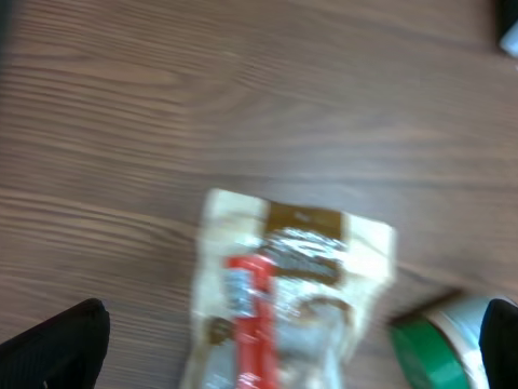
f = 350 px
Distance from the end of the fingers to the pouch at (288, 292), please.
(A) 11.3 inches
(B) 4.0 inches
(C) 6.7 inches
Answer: C
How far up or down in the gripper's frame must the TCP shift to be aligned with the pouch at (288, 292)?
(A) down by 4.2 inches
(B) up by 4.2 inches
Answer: A
